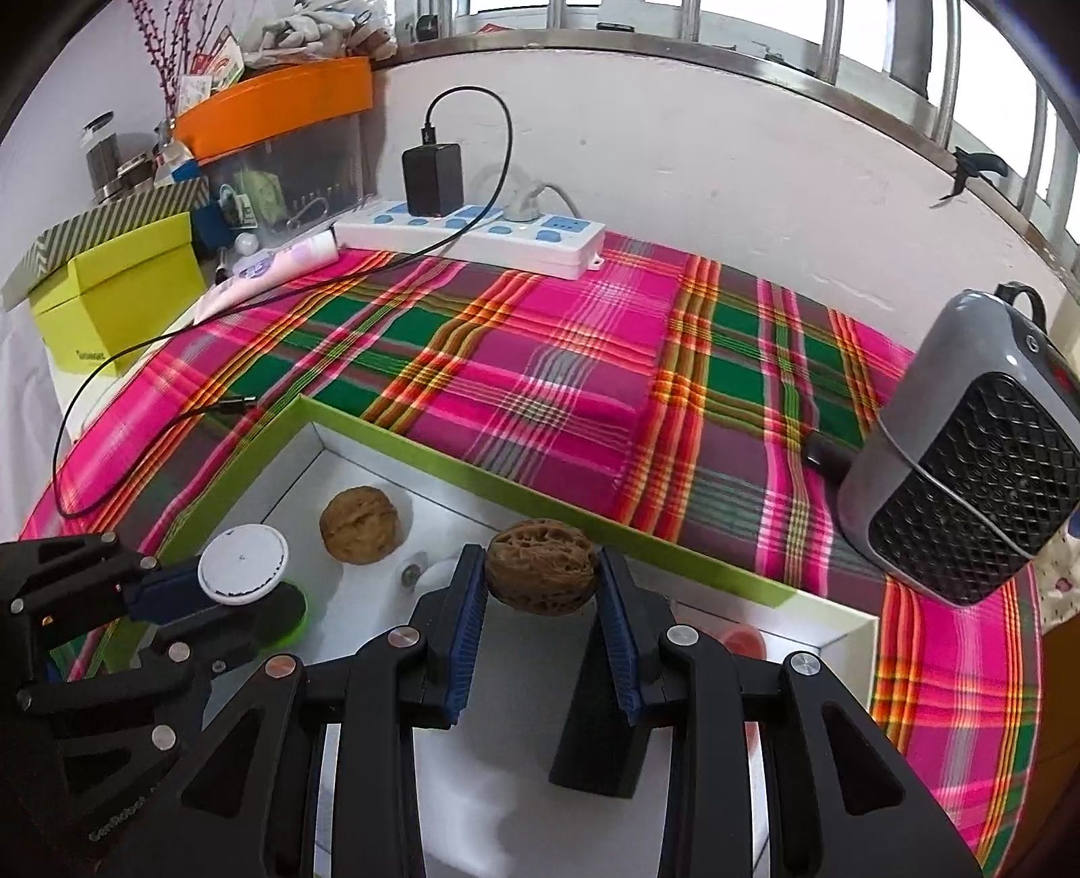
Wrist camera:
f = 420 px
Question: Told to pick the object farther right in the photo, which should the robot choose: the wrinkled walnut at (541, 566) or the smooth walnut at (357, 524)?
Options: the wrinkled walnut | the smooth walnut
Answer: the wrinkled walnut

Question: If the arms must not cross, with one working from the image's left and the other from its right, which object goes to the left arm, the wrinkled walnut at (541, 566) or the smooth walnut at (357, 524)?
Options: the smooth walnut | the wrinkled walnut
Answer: the smooth walnut

